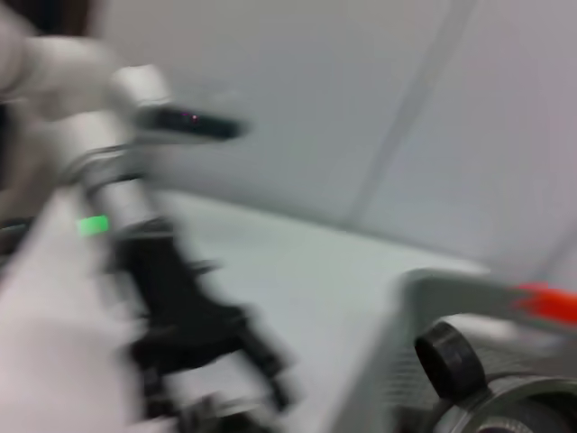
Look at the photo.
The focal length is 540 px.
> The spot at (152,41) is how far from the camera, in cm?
66.2 centimeters
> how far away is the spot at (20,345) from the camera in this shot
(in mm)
490 millimeters
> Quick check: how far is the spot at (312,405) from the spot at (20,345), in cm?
27.0 centimeters
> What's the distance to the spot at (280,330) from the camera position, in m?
0.583 meters
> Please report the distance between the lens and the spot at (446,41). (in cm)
62.1 centimeters
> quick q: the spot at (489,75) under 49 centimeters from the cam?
no
